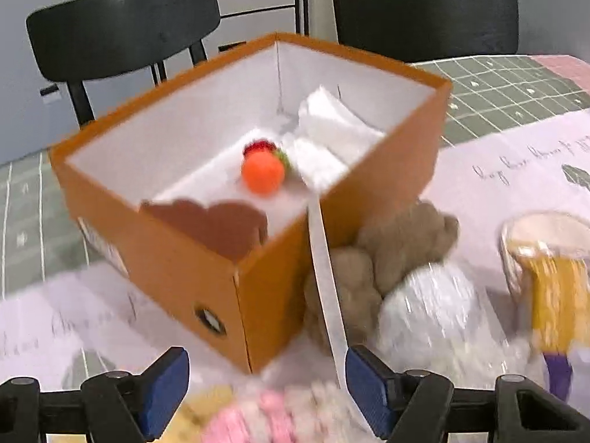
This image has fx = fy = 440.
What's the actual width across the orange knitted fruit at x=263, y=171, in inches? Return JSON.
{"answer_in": 1.7}
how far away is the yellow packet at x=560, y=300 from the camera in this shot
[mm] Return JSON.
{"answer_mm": 263}
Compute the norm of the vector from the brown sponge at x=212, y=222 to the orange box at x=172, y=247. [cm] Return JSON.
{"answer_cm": 11.6}
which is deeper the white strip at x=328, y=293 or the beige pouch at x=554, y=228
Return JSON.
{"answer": "beige pouch"}
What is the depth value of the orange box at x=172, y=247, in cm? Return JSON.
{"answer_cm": 24.1}
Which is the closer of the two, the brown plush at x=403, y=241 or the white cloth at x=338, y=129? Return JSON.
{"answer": "brown plush"}
